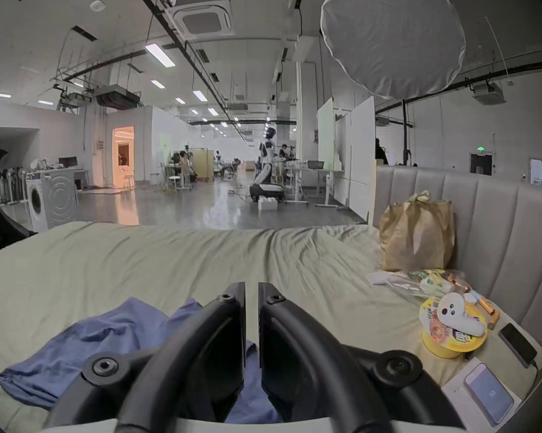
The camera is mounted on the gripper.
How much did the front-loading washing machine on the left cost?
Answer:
I can't tell its price from a photo.
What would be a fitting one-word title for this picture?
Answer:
Workspace
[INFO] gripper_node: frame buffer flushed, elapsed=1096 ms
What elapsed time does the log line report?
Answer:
1096 ms
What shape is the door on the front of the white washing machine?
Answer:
The washing machine's door is round.
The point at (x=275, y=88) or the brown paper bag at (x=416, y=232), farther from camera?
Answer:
The point at (x=275, y=88)
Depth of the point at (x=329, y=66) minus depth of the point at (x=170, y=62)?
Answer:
About 1.65 metres
